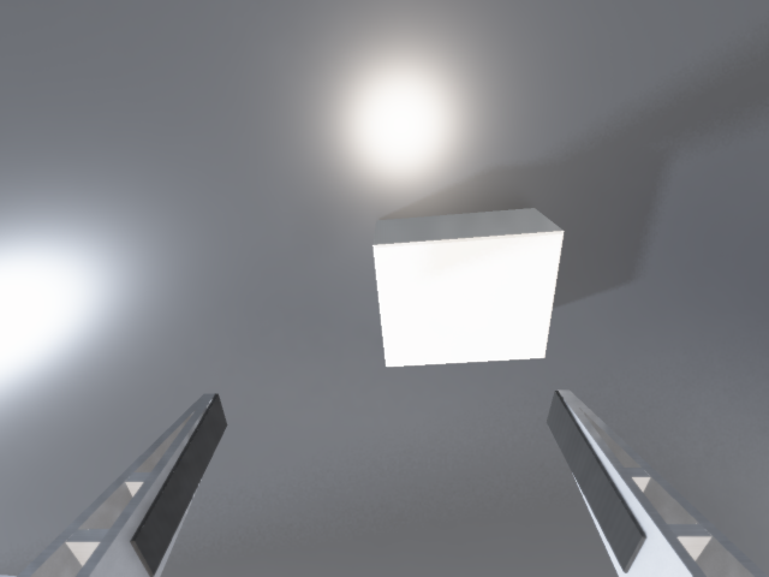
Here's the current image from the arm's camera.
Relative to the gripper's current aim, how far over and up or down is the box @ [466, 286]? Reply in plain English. Roughly 28 millimetres to the right and 20 millimetres up.
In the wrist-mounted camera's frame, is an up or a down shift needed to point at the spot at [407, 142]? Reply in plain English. Go up.
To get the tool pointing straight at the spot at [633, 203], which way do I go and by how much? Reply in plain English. 97 millimetres to the right and 42 millimetres up.
